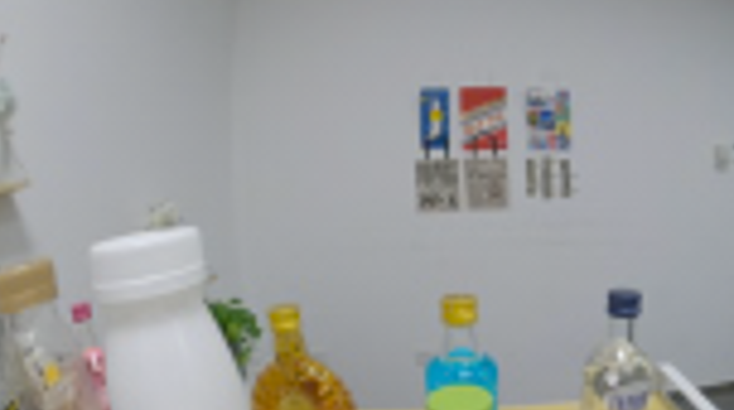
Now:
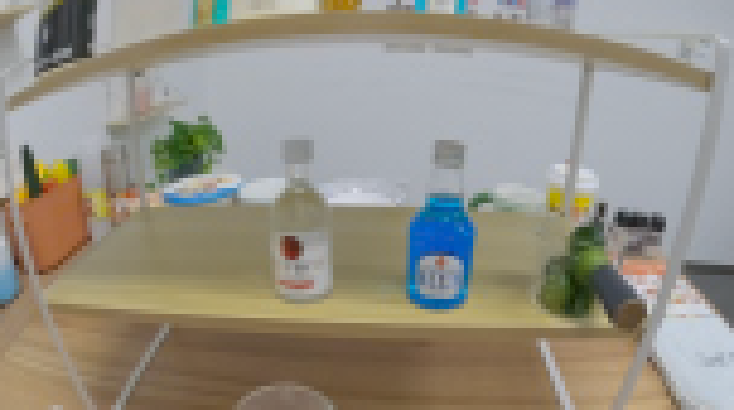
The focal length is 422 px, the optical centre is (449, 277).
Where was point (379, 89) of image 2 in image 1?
[416, 253]
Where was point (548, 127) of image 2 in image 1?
[592, 274]
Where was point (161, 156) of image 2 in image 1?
hidden
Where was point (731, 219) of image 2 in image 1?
out of view
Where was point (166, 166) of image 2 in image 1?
hidden
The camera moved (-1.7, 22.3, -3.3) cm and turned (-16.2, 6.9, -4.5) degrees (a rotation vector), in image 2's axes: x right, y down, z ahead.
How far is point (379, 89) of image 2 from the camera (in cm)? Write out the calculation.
In image 1: (416, 253)
Lens distortion: too large to triangulate
Estimated depth ~ 181.7 cm
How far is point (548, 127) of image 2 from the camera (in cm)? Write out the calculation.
In image 1: (592, 274)
Lens distortion: too large to triangulate
Estimated depth ~ 197.0 cm
